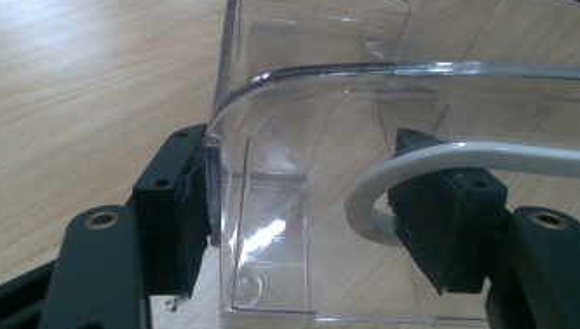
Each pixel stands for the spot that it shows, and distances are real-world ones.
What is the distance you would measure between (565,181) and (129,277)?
0.935 feet

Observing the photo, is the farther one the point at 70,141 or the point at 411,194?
the point at 70,141

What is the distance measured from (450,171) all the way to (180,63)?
0.746ft

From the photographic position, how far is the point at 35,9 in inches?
11.02

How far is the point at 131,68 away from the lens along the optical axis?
0.846ft

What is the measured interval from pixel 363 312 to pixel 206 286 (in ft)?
0.250

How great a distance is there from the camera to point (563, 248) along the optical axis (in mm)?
67

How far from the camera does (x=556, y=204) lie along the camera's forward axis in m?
0.243

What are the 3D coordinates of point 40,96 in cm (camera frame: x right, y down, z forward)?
(-15.7, -4.3, 23.1)

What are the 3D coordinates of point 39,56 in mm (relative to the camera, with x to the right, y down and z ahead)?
(-172, -74, 251)

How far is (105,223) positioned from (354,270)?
0.147 meters

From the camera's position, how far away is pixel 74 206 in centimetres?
19.2

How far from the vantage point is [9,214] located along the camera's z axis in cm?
18.4

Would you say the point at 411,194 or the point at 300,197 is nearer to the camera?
the point at 411,194

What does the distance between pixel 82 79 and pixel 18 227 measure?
0.109 meters

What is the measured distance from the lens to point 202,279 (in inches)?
7.12

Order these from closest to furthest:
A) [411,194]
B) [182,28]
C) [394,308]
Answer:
1. [411,194]
2. [394,308]
3. [182,28]

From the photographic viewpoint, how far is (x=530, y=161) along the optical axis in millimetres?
84

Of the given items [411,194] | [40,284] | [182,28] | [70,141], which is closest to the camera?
[40,284]

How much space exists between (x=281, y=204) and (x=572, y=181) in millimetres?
198

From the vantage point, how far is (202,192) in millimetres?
91

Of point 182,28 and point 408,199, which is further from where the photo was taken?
point 182,28

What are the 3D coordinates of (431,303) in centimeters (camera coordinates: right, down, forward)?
(7.1, 7.0, 19.2)
